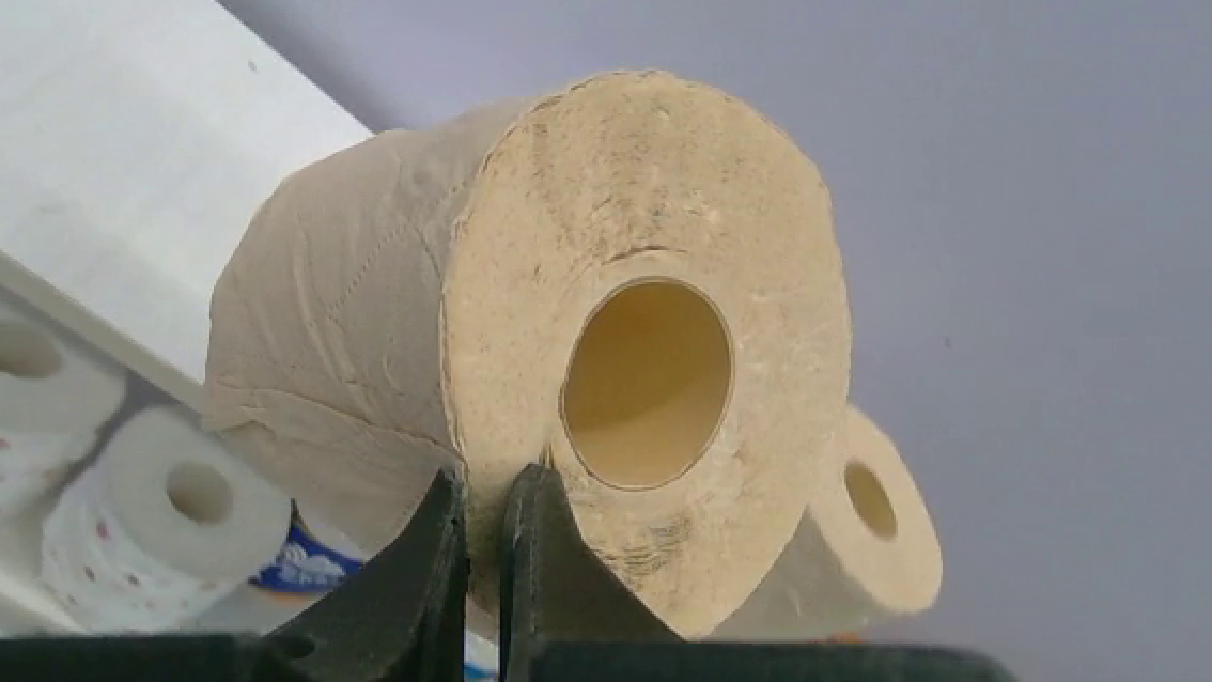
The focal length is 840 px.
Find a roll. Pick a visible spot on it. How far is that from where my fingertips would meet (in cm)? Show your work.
Where the fingertips would meet: pixel (497, 485), depth ≈ 14.9 cm
Roll: pixel (584, 279), depth ≈ 13.7 cm
Ahead = object depth - fingertip depth = 13.7 - 14.9 = -1.2 cm
Right of the fingertips ≈ 1.5 cm
Down from the fingertips ≈ -3.5 cm
Total distance = √(ahead² + right² + down²) = √((-1.2)² + 1.5² + (-3.5)²) = 4.0 cm
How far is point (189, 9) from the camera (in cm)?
40.4
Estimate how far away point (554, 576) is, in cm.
9.3
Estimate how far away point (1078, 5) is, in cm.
37.2
